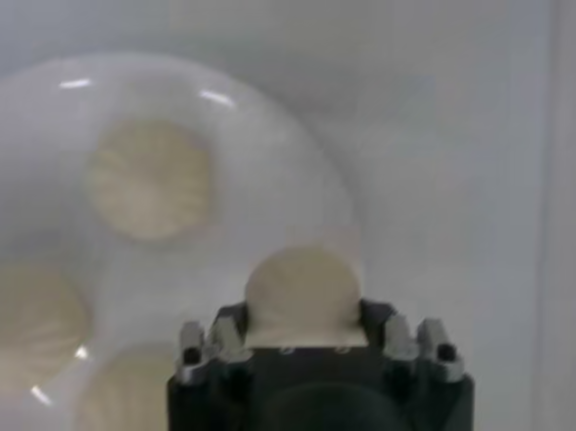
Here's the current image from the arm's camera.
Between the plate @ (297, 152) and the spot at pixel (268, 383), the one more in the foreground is the spot at pixel (268, 383).
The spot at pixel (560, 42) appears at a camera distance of 0.36 m.
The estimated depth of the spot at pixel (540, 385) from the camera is 0.37 m.
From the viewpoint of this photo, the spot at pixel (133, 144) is 0.26 m away.
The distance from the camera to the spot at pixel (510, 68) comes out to 0.35 m.
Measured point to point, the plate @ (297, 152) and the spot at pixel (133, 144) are 0.11 m apart.
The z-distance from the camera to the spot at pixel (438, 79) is 0.33 m.
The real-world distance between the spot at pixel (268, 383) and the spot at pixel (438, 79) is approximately 0.29 m.
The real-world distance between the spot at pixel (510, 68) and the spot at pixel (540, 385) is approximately 0.30 m.
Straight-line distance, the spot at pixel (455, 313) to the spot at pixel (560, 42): 0.27 m.
